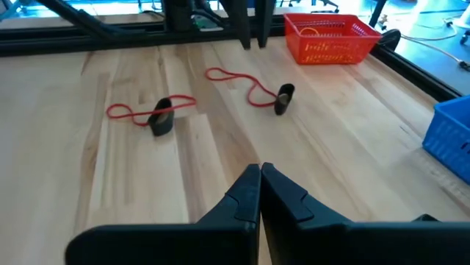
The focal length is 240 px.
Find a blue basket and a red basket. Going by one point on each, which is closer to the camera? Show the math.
Blue basket: pixel (446, 143), depth ≈ 26.9 cm
Red basket: pixel (336, 40), depth ≈ 40.3 cm
Depths: 26.9 < 40.3
Closer: blue basket
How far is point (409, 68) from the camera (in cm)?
41.3
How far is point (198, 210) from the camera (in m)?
0.23
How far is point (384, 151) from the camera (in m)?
0.29
